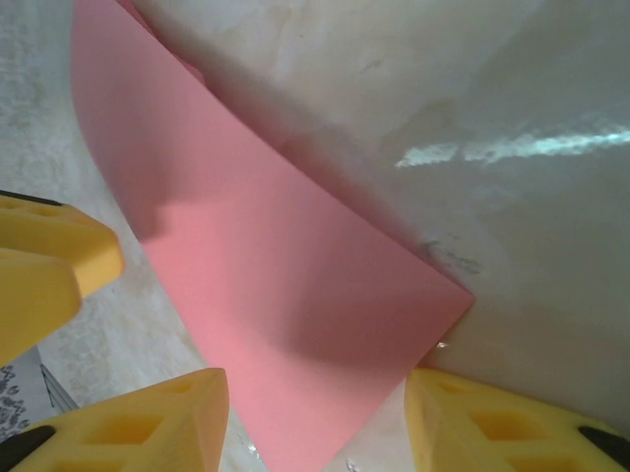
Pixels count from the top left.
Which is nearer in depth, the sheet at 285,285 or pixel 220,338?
sheet at 285,285
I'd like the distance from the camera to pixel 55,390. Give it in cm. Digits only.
54.8
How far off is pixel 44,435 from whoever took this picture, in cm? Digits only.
6.2
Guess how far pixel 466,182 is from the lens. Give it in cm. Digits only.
7.4
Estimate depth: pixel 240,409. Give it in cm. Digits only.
14.8
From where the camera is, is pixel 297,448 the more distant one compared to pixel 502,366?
Yes.
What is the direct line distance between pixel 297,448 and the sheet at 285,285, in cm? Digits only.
5.9
